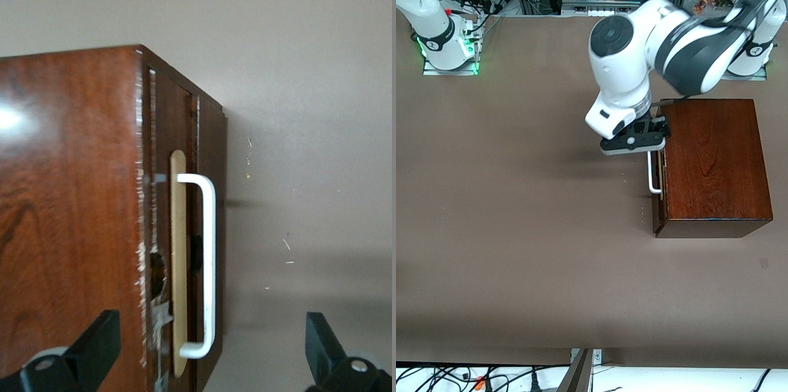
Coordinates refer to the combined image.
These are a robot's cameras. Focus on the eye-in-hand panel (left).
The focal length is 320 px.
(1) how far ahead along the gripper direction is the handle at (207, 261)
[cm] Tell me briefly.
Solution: 10.5cm more.
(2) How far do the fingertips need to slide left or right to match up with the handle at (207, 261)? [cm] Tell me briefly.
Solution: 1.2cm to the left, roughly.
